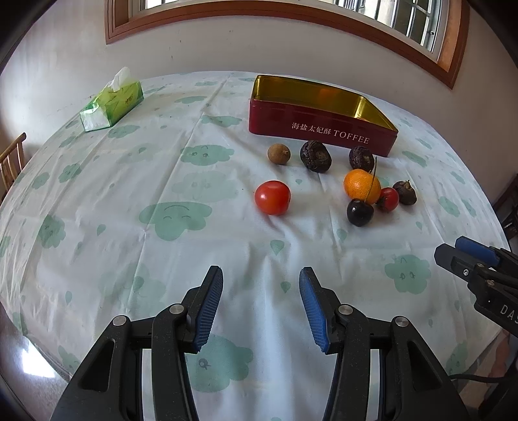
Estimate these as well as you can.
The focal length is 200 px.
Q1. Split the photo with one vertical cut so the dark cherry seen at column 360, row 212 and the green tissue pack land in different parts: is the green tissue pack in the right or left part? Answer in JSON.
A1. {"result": "left"}

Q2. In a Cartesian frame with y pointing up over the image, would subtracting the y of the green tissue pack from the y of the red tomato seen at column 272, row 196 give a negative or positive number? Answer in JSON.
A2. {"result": "negative"}

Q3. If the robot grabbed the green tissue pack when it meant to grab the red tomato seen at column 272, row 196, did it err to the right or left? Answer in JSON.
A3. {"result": "left"}

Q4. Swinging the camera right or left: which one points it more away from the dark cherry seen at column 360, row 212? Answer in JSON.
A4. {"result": "left"}

